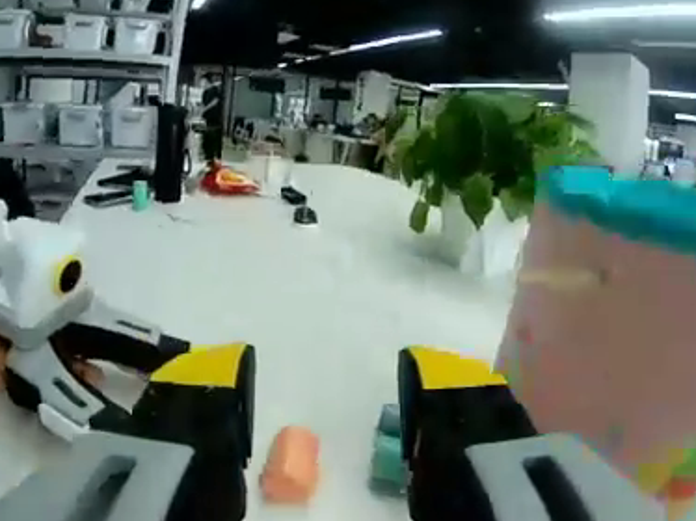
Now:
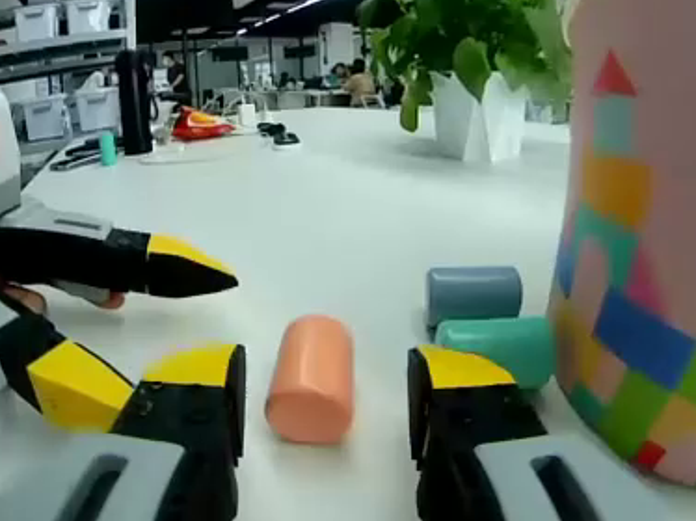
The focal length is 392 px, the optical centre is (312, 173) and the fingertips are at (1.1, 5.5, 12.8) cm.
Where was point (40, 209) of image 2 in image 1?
[104, 308]
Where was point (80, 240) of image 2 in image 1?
[137, 342]
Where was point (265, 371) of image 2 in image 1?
[260, 452]
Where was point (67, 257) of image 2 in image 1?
[126, 349]
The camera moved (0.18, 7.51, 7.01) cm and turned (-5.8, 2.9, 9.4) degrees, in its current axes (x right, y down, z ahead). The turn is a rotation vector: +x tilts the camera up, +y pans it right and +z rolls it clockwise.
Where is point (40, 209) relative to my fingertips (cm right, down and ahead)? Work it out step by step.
Match in image 1: (104, 308)
Lens distortion: too large to triangulate
Estimated depth ≈ 17.4 cm
Right of the camera ≈ -14.8 cm
Down from the camera ≈ 1.9 cm
Offset = (right, down, depth) - fingertips = (-14.8, 1.9, 17.4) - (1.1, 5.5, 12.8) = (-15.9, -3.6, 4.6) cm
Between the fingers? no
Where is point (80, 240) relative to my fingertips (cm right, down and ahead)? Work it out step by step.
Match in image 1: (137, 342)
Lens distortion: too large to triangulate
Estimated depth ≈ 16.4 cm
Right of the camera ≈ -11.3 cm
Down from the camera ≈ 3.3 cm
Offset = (right, down, depth) - fingertips = (-11.3, 3.3, 16.4) - (1.1, 5.5, 12.8) = (-12.4, -2.2, 3.6) cm
Between the fingers? no
